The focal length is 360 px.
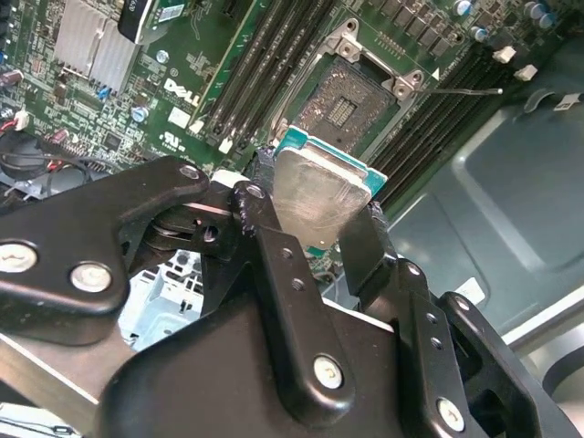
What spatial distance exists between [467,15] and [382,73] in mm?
59

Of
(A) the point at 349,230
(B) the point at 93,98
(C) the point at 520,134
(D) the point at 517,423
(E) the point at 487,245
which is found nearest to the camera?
(D) the point at 517,423

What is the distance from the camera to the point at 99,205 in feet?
0.25

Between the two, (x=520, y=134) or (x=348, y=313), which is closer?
(x=348, y=313)

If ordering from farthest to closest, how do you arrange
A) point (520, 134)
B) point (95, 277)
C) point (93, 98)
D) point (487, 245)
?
1. point (93, 98)
2. point (520, 134)
3. point (487, 245)
4. point (95, 277)

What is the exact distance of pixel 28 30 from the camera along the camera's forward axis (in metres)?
0.23

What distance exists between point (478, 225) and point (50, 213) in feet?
0.73

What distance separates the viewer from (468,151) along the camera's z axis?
265mm

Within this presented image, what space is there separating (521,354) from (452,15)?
0.640 feet

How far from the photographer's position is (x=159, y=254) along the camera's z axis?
9.7cm

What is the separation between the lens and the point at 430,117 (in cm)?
25.5

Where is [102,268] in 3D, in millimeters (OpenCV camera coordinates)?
(-33, 9, 63)

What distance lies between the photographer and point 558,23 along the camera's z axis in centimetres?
22.1

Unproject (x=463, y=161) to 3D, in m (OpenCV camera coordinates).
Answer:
(0.128, -0.041, 0.267)

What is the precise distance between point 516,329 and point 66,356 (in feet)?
0.57

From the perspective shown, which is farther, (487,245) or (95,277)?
(487,245)

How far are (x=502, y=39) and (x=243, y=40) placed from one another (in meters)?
0.15

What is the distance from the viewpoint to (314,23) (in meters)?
0.22

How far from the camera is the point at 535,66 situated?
9.22 inches

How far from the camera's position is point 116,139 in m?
0.27

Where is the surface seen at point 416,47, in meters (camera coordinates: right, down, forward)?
(0.081, -0.109, 0.231)

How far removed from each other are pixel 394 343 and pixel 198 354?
49 mm
